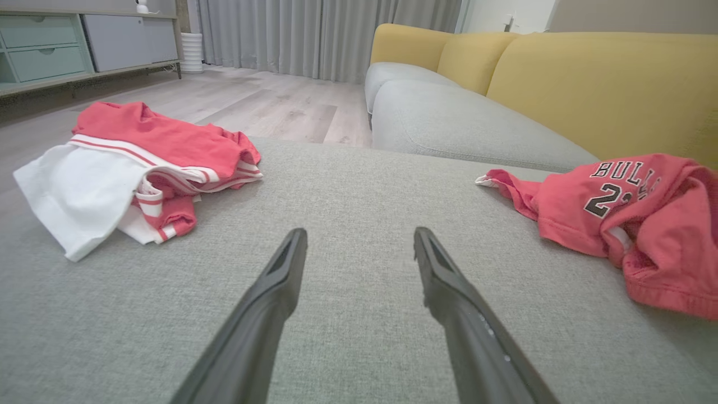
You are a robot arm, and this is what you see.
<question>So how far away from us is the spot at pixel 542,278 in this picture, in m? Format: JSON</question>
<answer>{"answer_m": 0.218}</answer>
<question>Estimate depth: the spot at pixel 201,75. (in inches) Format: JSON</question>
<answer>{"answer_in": 107.1}</answer>
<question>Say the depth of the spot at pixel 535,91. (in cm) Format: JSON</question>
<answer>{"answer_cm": 110.3}</answer>
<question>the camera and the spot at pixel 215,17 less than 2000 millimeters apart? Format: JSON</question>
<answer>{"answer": false}</answer>
